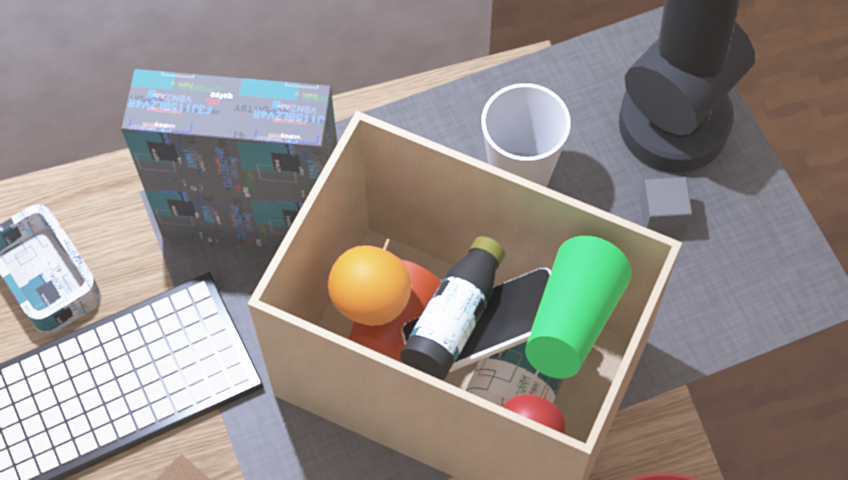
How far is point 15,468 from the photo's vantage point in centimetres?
135.6

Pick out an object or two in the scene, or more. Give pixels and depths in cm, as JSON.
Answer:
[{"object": "cup", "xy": [525, 131], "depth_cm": 147.8}]

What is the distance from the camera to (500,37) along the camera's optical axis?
7.519 ft

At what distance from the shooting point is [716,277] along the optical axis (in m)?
1.451

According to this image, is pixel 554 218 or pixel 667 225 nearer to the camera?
pixel 554 218

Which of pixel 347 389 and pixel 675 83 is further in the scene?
pixel 675 83

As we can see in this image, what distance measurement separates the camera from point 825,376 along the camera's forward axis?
6.716 feet

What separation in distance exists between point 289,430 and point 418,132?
34.2 cm

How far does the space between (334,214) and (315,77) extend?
601 millimetres

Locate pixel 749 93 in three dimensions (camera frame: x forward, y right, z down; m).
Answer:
(2.246, 0.494, -0.222)

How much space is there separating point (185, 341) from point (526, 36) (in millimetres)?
1050

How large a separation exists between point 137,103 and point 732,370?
1063 millimetres

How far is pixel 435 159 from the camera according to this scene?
1279 millimetres

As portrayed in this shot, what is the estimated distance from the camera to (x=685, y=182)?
1451 millimetres

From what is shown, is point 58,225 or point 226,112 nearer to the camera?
point 226,112

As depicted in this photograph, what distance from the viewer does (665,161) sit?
148.1cm

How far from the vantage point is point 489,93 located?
5.065 ft

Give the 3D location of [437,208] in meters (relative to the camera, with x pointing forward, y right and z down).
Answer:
(1.361, 0.012, -0.029)
